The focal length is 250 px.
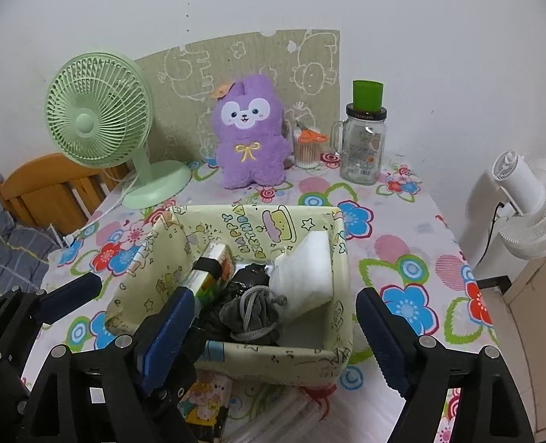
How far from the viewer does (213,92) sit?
46.7 cm

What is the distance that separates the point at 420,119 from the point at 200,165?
0.522 m

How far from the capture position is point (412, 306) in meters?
0.244

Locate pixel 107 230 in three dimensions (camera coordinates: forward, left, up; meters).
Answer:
(0.403, 0.321, -0.017)

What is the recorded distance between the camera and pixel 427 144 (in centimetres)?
49.6

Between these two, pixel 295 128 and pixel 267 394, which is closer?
pixel 267 394

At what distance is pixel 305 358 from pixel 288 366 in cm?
1.7

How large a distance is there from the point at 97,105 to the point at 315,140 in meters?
0.364

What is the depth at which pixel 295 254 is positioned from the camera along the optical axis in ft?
0.752

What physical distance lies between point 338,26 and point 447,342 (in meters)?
0.540

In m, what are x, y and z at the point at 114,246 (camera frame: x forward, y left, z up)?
(0.369, 0.277, -0.043)

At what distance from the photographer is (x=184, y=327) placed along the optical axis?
0.093m

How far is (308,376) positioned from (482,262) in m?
1.090

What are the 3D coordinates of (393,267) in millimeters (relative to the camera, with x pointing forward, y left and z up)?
(290, -156, -59)

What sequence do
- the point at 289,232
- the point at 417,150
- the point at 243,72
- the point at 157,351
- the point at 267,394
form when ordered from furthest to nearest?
the point at 417,150 > the point at 243,72 > the point at 289,232 > the point at 267,394 > the point at 157,351

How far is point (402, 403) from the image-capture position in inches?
6.48

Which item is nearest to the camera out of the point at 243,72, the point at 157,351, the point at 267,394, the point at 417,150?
the point at 157,351

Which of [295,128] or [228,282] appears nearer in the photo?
[228,282]

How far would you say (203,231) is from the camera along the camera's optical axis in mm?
274

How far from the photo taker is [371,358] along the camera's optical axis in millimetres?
208

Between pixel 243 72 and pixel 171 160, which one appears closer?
pixel 243 72

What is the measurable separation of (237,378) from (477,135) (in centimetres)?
72.1

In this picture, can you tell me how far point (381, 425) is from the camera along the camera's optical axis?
0.501 ft
